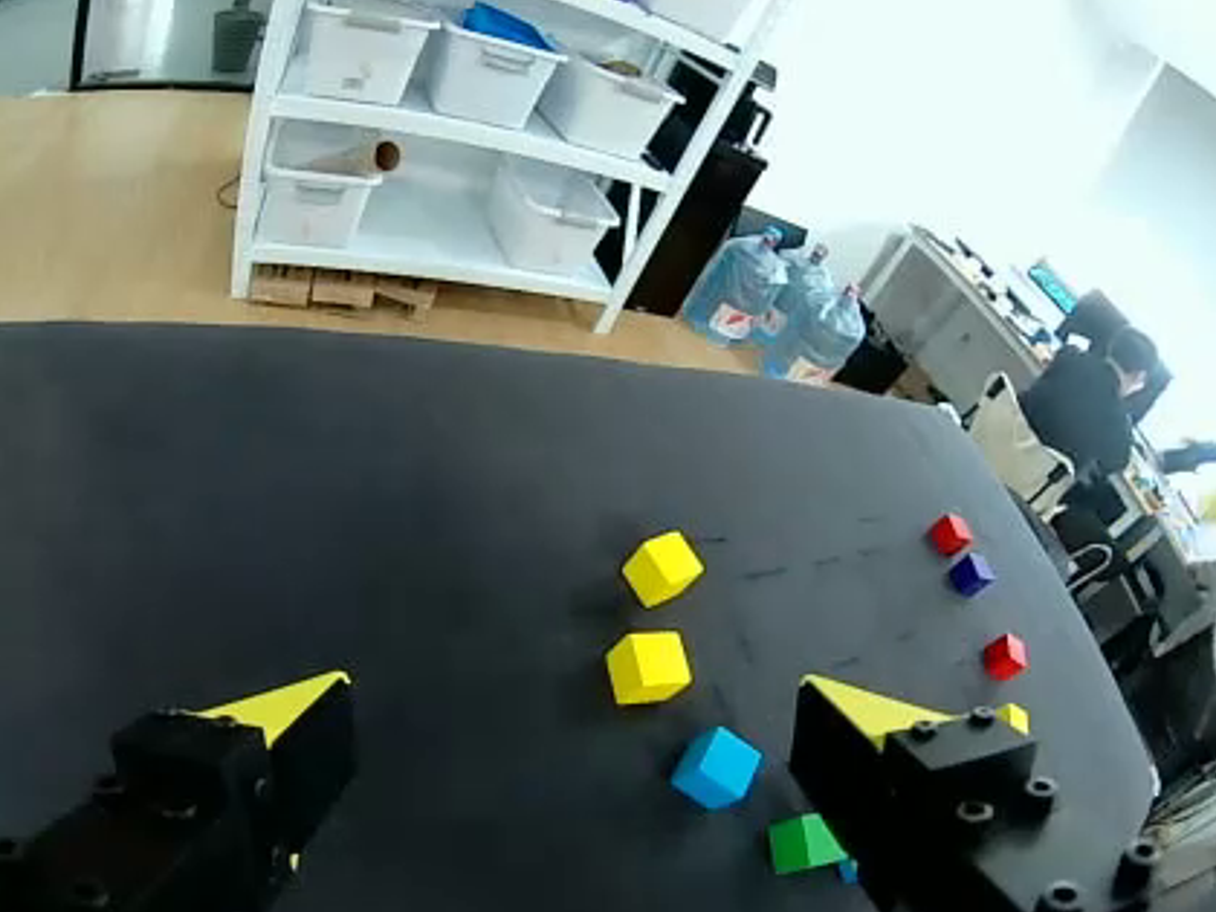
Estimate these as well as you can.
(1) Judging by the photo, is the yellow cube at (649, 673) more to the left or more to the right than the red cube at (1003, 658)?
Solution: Left
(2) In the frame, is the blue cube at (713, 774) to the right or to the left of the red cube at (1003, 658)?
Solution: Left
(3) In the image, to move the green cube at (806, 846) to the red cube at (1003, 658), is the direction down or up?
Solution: Up
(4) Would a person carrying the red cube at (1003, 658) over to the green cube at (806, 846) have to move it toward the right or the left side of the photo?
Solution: Left
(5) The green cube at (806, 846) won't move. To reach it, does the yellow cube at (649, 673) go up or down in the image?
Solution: Down
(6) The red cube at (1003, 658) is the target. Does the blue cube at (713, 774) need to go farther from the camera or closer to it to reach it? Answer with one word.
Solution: Farther
